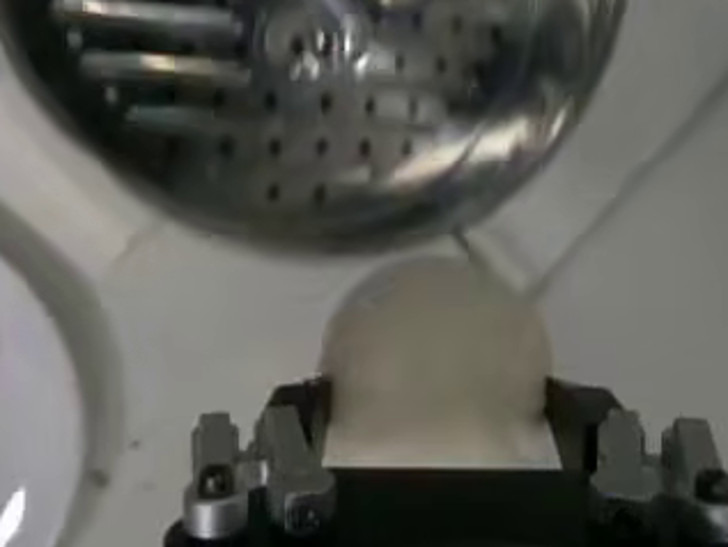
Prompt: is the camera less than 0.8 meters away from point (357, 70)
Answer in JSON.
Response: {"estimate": true}

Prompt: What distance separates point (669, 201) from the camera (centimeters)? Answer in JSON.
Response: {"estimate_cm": 66.0}

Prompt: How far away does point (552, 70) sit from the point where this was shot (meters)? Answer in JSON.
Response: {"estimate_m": 0.379}

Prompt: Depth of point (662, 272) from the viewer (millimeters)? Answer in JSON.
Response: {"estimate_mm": 634}

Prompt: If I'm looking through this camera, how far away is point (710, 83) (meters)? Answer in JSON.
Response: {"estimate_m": 0.664}

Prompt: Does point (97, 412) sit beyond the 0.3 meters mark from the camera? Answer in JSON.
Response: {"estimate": true}

